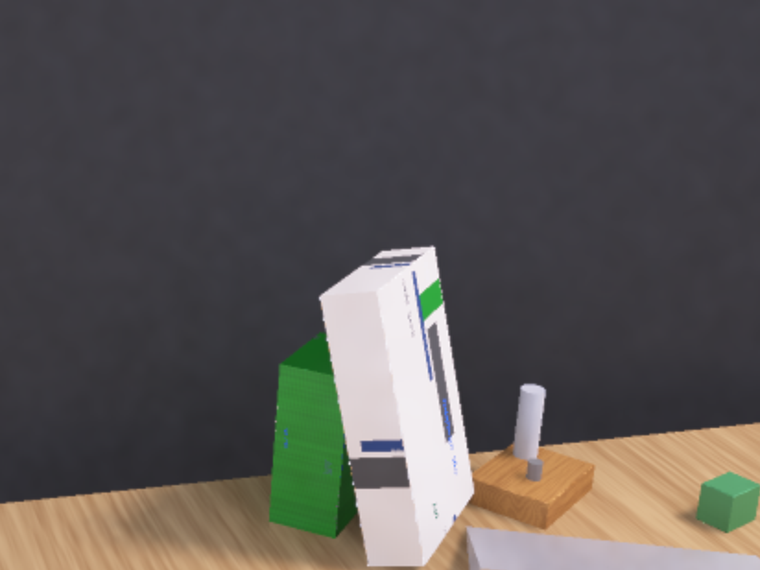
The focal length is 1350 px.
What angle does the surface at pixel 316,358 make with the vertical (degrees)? approximately 90 deg
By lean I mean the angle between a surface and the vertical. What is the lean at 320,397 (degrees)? approximately 0 deg
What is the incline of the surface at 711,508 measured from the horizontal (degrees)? approximately 90 deg
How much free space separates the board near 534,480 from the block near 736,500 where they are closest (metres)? approximately 0.061 m
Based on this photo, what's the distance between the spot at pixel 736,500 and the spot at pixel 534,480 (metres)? approximately 0.111 m
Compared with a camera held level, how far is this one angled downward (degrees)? approximately 17 deg
